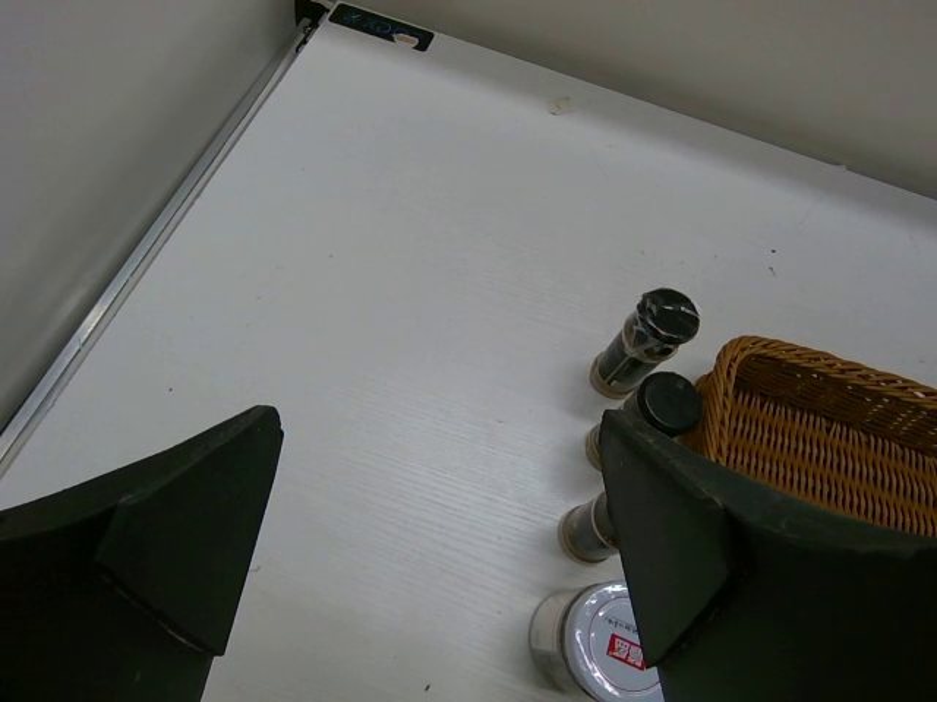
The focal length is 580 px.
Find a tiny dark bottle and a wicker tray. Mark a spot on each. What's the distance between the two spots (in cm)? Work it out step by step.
Tiny dark bottle: at (662, 322), depth ~ 36.5 cm
Wicker tray: at (838, 432), depth ~ 45.6 cm
Difference in the image plane ~ 19.3 cm
Depth difference = 45.6 - 36.5 = 9.1 cm
Straight-line distance = sqrt(difference in the image plane**2 + depth difference**2) = sqrt(19.3**2 + 9.1**2) = 21.3 cm
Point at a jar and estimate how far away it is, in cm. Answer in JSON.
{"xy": [587, 651], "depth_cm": 28.7}
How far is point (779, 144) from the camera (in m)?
0.62
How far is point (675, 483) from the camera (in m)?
0.10
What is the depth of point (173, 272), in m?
0.46
